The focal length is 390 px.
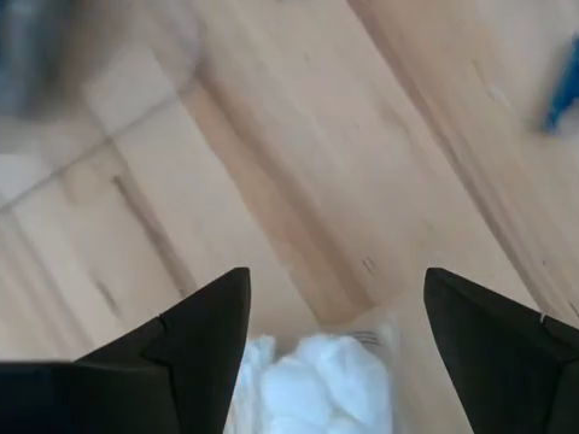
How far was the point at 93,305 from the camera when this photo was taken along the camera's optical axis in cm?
20.7

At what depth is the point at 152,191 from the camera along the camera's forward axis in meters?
0.199

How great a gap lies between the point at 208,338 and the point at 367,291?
0.125m

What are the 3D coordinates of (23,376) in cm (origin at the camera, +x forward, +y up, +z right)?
(3.5, -1.4, -2.4)

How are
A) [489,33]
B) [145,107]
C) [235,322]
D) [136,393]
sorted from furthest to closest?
[145,107] → [489,33] → [235,322] → [136,393]

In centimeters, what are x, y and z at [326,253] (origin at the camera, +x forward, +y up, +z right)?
(18.8, -1.8, 1.8)

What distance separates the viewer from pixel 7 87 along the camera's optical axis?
0.186m

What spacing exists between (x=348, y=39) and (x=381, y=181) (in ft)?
0.223

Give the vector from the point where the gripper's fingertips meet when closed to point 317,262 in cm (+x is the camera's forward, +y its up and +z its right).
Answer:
(8.0, -0.2, -0.1)

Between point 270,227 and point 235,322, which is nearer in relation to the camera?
point 235,322

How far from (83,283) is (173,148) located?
3.37 inches

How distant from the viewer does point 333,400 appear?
6.31 inches

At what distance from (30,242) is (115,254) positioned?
0.158 ft

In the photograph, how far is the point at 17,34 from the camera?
17.7 centimetres

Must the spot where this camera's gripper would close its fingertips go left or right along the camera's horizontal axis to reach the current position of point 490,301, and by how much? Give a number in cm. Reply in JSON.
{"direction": "right", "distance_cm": 2.8}

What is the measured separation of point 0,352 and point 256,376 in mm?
150

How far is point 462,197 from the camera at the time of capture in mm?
176

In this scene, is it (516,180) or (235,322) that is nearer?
(235,322)

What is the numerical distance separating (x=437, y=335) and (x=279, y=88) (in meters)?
0.135

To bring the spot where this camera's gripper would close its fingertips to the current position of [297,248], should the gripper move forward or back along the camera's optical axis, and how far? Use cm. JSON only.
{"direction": "forward", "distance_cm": 8.1}

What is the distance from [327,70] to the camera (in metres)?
0.183

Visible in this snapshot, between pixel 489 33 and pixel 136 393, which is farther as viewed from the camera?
pixel 489 33

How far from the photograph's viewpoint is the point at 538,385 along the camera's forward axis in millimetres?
61

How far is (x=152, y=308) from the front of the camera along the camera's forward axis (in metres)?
0.202

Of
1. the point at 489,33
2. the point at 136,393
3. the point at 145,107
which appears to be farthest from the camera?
the point at 145,107

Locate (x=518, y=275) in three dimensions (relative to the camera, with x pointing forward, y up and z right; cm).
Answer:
(17.5, -2.7, 10.5)

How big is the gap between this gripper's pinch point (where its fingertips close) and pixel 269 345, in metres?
0.079
